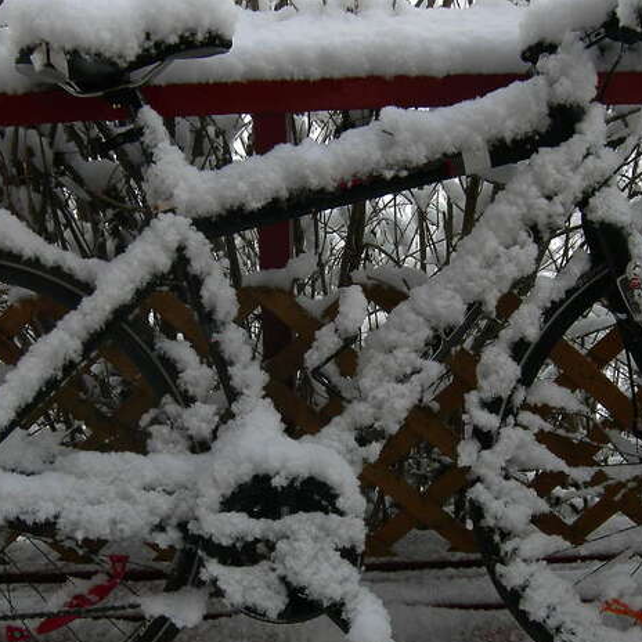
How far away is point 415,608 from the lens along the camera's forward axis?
183 cm

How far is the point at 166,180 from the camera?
139 cm

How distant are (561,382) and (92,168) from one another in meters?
1.13

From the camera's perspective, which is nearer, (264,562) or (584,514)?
(264,562)

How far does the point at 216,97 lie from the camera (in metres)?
1.54

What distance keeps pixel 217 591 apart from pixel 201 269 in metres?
0.57

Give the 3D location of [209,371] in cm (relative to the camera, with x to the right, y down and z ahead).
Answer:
(-20, 9, 153)

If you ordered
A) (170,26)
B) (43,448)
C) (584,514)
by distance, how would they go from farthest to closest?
(584,514) > (43,448) > (170,26)

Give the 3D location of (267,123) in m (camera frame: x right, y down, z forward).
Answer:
(-0.11, -0.39, 1.71)

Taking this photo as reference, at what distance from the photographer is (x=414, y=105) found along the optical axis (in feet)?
5.14

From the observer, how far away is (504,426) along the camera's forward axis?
1559 mm

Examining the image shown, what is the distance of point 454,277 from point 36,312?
857 millimetres

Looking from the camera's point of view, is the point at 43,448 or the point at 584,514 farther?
the point at 584,514

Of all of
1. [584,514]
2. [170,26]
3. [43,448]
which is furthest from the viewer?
[584,514]

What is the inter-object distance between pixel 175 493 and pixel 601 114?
97 cm

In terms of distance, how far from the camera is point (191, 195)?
139 cm

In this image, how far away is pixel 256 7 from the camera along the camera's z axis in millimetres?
1911

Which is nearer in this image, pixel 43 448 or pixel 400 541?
pixel 43 448

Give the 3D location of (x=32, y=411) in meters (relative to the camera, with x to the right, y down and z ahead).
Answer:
(-0.48, 0.15, 1.44)

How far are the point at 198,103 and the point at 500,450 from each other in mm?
840

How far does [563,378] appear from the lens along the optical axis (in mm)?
1867

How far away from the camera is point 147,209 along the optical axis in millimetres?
1642

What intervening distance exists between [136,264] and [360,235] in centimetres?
72
